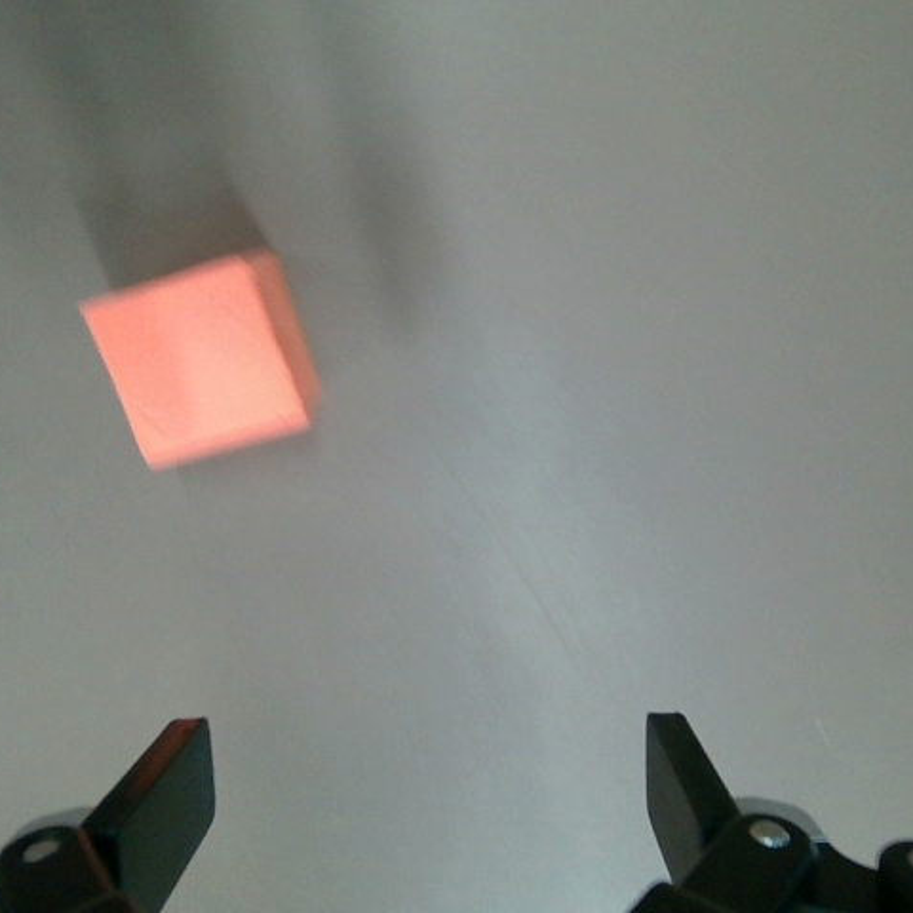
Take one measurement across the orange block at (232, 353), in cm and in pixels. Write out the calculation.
Actual size ≈ 7.5 cm
Edges: (116, 393), (301, 330)
Size in the image = sqrt((301 - 116)^2 + (393 - 330)^2) = 195 px
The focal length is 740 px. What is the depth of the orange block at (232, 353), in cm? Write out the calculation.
Distance from the camera = focal length * actual size / size in the image = 740 * 7.5 / 195 = 28.5 cm
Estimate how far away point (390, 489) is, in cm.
34.8
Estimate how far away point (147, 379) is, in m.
0.265
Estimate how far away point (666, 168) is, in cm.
31.5
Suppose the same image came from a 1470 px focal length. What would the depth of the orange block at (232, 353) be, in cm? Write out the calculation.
Distance from the camera = focal length * actual size / size in the image = 1470 * 7.5 / 195 = 56.5 cm
